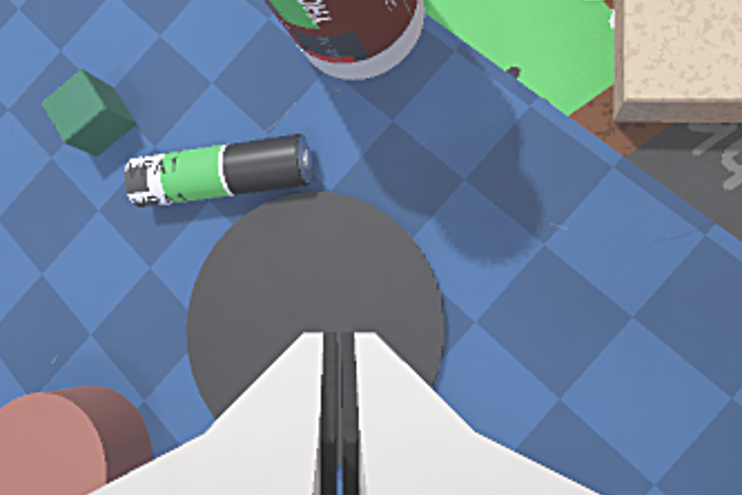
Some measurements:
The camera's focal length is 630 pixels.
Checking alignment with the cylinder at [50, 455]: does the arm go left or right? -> Left
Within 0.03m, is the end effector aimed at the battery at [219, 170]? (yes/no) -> No
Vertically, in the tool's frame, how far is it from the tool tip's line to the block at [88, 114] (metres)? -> 0.012m up
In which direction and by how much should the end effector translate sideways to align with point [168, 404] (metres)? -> 0.060m to the left
